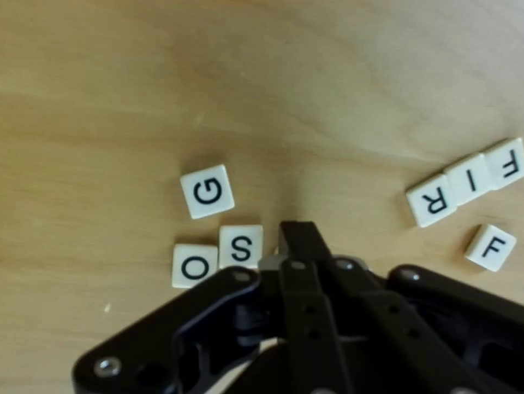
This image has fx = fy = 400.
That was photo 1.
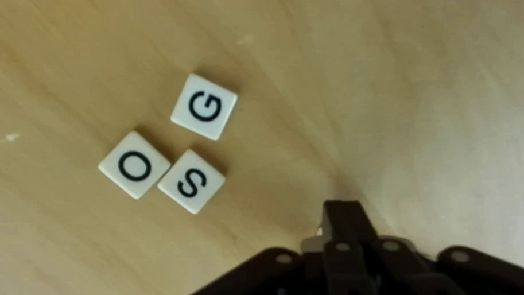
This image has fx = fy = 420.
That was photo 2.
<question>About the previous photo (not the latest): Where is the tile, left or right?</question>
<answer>right</answer>
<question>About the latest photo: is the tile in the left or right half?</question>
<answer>left</answer>
